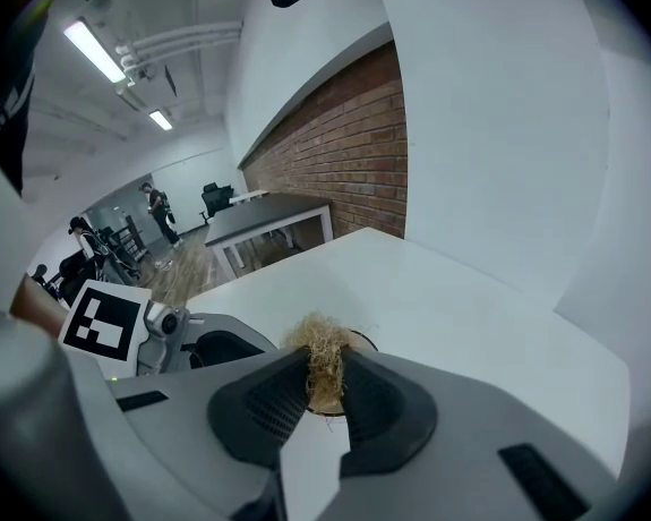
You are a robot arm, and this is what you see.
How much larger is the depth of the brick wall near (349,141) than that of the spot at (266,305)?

About 41.1 cm further away.

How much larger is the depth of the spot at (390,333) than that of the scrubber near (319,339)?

About 13.6 cm further away.

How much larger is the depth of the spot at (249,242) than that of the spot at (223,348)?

About 240.0 cm further away.

